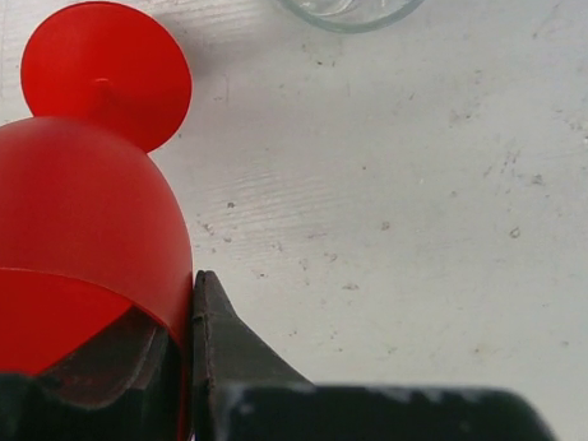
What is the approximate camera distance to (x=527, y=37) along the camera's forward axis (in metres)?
0.32

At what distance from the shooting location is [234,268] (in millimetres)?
347

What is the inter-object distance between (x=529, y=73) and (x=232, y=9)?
0.17 meters

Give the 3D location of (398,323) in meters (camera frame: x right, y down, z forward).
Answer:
(0.065, 0.066, 0.370)

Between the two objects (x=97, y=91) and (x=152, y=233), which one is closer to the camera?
(x=152, y=233)

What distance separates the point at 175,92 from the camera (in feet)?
0.77

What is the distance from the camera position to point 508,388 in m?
0.39

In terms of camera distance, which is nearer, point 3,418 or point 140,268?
point 3,418

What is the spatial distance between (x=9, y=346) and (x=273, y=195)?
0.755ft

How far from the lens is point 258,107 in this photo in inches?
12.47

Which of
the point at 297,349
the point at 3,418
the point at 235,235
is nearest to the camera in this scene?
the point at 3,418

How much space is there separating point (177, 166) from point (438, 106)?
0.15 m

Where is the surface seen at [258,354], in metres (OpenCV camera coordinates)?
(-0.006, 0.021, 0.086)

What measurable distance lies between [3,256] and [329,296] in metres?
0.28

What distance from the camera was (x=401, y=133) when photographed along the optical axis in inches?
12.98

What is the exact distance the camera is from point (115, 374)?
0.245 ft

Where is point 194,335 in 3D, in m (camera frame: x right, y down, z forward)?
(-0.018, 0.021, 0.097)

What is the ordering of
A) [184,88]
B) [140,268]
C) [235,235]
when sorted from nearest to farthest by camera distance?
[140,268], [184,88], [235,235]

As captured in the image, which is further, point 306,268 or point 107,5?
point 306,268

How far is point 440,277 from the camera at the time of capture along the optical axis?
361mm

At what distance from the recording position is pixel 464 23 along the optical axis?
31.3 centimetres

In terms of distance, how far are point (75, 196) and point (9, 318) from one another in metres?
0.03
